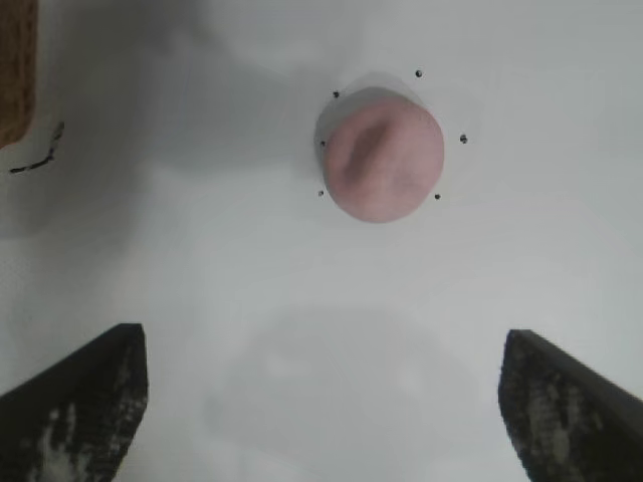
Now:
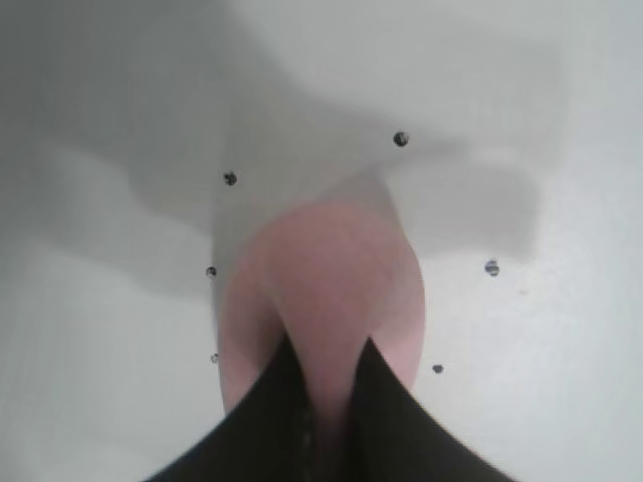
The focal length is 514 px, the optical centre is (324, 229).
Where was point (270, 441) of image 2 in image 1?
on the gripper
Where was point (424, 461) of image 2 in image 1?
on the gripper
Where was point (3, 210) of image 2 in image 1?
[222, 108]
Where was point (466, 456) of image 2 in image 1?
on the gripper
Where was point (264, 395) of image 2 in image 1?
on the gripper
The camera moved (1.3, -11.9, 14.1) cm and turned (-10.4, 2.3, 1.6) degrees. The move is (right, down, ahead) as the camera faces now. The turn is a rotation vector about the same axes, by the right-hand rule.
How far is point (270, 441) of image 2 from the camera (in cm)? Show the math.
Same point in image 1: it moves with the camera, so can't triangulate
Depth ≈ 7.3 cm
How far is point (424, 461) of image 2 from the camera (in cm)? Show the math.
Same point in image 1: it moves with the camera, so can't triangulate
Depth ≈ 6.9 cm
